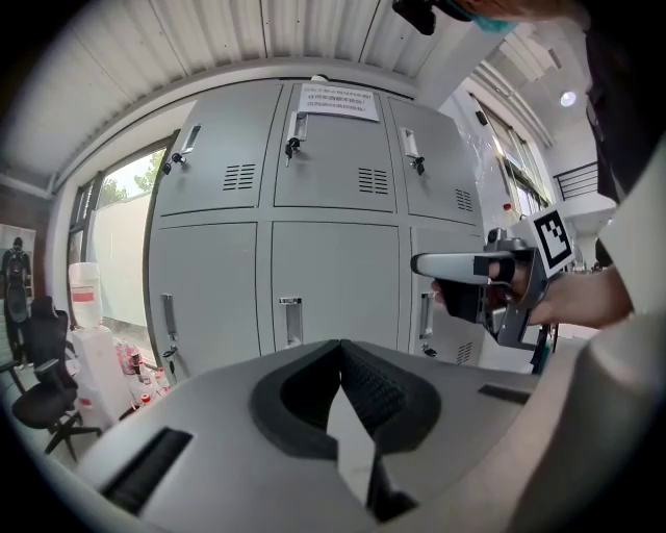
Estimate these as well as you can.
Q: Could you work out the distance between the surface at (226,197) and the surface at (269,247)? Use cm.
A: 14.6 centimetres
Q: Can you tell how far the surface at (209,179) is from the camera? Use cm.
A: 26.4 centimetres
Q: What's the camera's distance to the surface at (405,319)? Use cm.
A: 32.3 centimetres
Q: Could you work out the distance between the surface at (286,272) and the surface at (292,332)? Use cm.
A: 11.8 centimetres
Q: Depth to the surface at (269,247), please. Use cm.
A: 28.4 centimetres
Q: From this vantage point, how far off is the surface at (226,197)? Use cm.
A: 27.1 centimetres
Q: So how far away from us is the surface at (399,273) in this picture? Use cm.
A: 32.4 centimetres
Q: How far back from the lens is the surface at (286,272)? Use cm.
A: 28.8 centimetres
